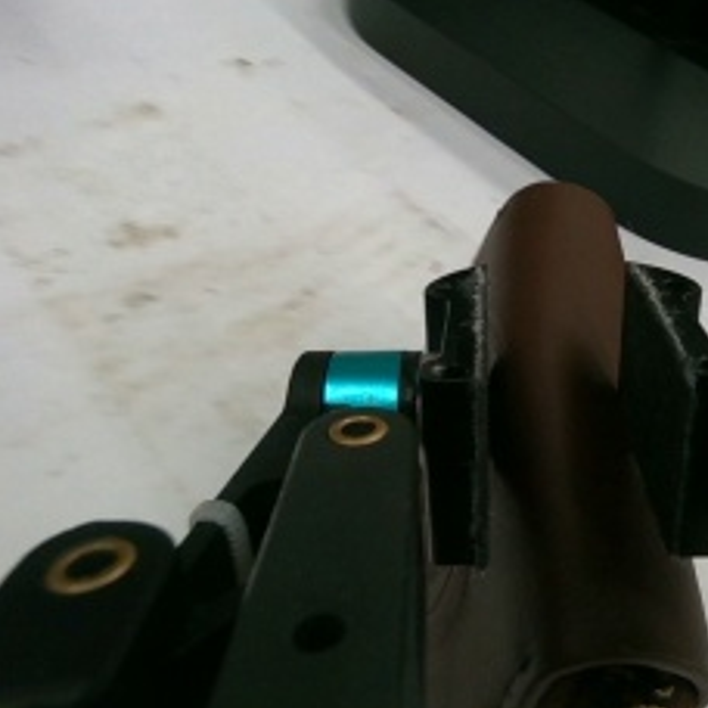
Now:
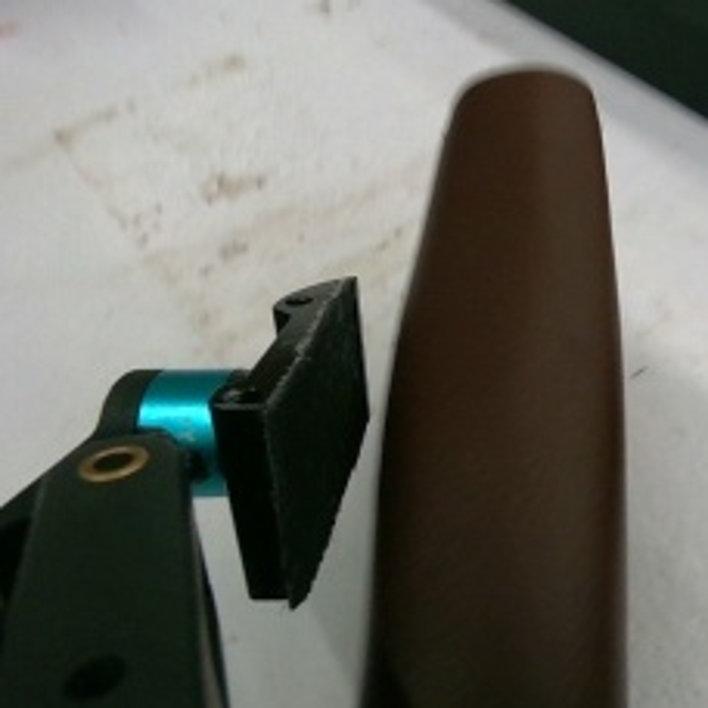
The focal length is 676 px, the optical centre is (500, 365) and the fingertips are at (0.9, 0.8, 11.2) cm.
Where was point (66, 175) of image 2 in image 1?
out of view
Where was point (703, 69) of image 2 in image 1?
[592, 165]
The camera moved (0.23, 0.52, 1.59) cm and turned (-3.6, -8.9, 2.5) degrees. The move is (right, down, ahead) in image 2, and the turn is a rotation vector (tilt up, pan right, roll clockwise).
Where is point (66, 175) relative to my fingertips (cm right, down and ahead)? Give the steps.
Match in image 1: out of view, so can't triangulate
Depth ≈ 23.0 cm
Right of the camera = (x - centre x) × depth / focal length = (66 - 500) × 23.0 / 676 = -14.8 cm
Down from the camera = (y - centre y) × depth / focal length = (175 - 365) × 23.0 / 676 = -6.5 cm
Offset = (right, down, depth) - fingertips = (-14.8, -6.5, 23.0) - (0.9, 0.8, 11.2) = (-15.7, -7.3, 11.8) cm
Would closing now pinch that exact spot? no
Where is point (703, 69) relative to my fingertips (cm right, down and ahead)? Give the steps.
Match in image 1: (592, 165)
Lens distortion: small
Without the rotation = (592, 165) rotated by (3.6, 8.9, -2.5) degrees = (695, 104)
Disparity in y = 104 - 69 = 35 px
Pixels from centre = 104 - 365 = -261 px
Depth = (focal length × move down - pixels from centre × move ahead) / disparity = (676 × 0.52 - (-261) × 1.59) / 35 = (351.52 - (-414.99)) / 35 = 766.51 / 35 = 21.9 cm
Right of the camera = (x - centre x) × depth / focal length = (703 - 500) × 21.9 / 676 = 6.6 cm
Down from the camera = (y - centre y) × depth / focal length = (69 - 365) × 21.9 / 676 = -9.6 cm
Offset = (right, down, depth) - fingertips = (6.6, -9.6, 21.9) - (0.9, 0.8, 11.2) = (5.7, -10.4, 10.7) cm
Would closing now pinch that exact spot? no
